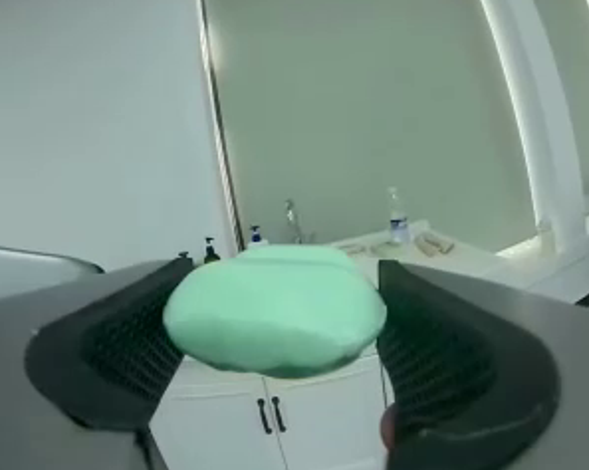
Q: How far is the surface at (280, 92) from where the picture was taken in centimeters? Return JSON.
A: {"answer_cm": 118.8}
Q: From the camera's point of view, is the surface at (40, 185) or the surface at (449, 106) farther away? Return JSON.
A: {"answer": "surface at (449, 106)"}
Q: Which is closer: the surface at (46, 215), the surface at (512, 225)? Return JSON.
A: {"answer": "surface at (46, 215)"}
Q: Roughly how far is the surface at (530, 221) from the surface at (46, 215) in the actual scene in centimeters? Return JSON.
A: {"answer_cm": 230.8}
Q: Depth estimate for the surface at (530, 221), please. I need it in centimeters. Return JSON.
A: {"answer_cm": 139.9}
